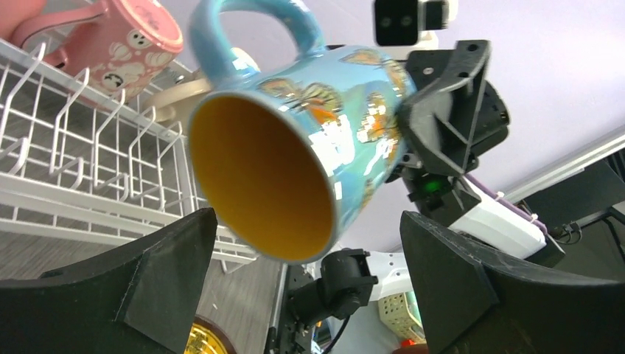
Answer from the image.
Would nudging the patterned mug at (263, 166) leftward in the camera's view give it more room from the pink mug at (122, 42)? no
From the camera's view, can you rule out the patterned mug at (263, 166) being to the right of the pink mug at (122, 42)? no
If detections are sorted by top-left-origin y in descending order, which comes first, the patterned mug at (263, 166) or the pink mug at (122, 42)? the patterned mug
